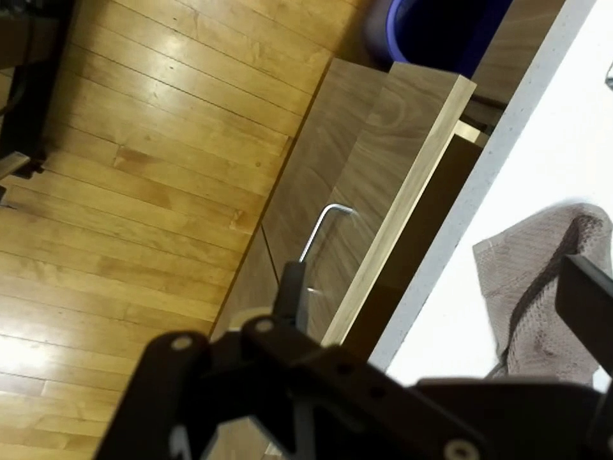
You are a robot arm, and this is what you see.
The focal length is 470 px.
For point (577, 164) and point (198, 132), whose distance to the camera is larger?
It would be point (198, 132).
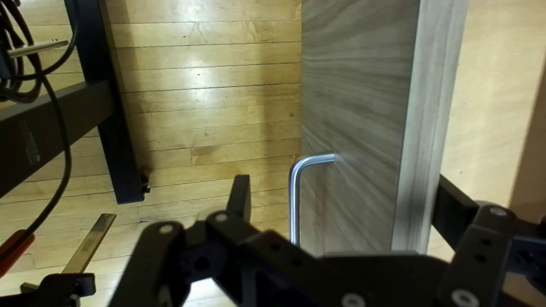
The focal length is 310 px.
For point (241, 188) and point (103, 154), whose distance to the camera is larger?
It would be point (103, 154).
